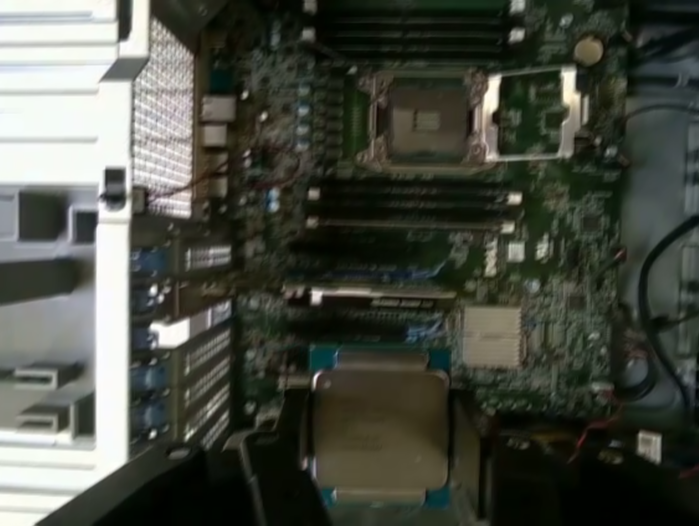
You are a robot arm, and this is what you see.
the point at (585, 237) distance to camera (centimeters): 36
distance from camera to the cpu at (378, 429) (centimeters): 16
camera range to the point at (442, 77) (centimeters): 36
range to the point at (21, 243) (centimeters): 40
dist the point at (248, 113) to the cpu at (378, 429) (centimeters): 28
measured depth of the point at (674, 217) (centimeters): 37
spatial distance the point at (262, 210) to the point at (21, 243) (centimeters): 21
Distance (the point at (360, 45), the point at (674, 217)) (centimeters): 27
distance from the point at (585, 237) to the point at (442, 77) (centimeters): 16
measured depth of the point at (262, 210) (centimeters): 37
